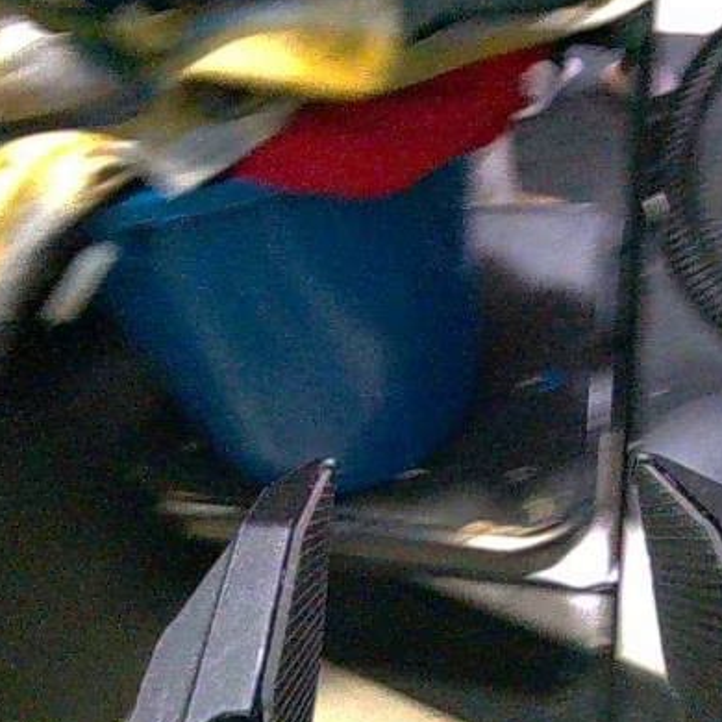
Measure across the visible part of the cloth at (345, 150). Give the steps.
True span ≈ 14.3 cm
Endpoints: (241, 177), (524, 105)
Span in pixels = √((524 − 241)² + (177 − 105)²) = 292 px
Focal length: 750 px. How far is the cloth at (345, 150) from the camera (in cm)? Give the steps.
Depth = focal length × true span ÷ span in pixels = 750 × 14.3 ÷ 292 = 36.7 cm
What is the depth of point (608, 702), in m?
0.74
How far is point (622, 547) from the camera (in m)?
0.55
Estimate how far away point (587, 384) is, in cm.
56.4
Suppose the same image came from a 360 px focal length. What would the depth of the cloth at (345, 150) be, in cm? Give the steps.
Depth = focal length × true span ÷ span in pixels = 360 × 14.3 ÷ 292 = 17.6 cm
